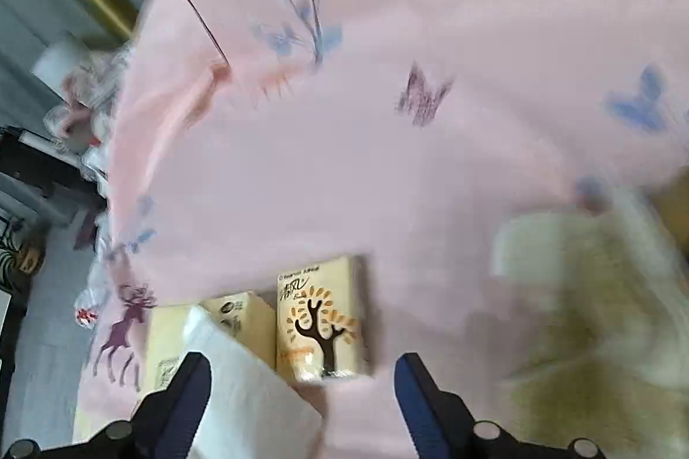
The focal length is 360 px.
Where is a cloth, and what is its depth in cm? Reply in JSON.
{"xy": [475, 53], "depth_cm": 26.8}
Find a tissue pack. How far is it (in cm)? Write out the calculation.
Position in the image: (319, 341)
Edges: (277, 323), (361, 317)
Apparent size = √((361 - 277)² + (323 - 317)²) = 84 px
True size ≈ 5.1 cm
Distance from the camera = focal length × true size / apparent size = 360 × 5.1 / 84 = 21.9 cm
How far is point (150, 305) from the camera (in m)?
0.320
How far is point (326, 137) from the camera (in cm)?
30.6
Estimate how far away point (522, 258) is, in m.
0.169
